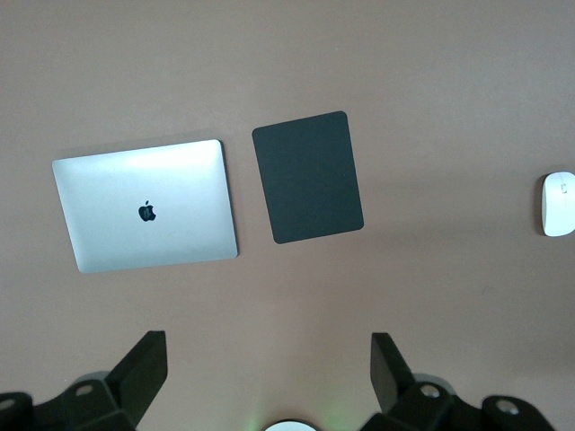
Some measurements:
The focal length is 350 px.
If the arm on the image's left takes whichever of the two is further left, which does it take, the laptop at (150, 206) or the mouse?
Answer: The laptop.
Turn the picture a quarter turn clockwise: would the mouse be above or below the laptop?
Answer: Below.
